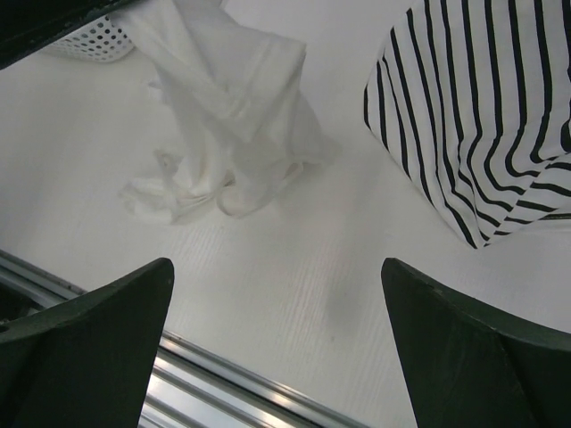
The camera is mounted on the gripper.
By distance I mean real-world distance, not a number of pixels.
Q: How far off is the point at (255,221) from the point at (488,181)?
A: Approx. 223 mm
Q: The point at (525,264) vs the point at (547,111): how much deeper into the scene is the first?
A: Approx. 46 mm
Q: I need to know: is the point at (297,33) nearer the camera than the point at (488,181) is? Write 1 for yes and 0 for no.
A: 0
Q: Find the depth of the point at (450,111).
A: Approx. 334 mm
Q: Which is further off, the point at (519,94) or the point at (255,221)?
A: The point at (255,221)
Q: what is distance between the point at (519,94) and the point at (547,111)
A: Approx. 45 mm
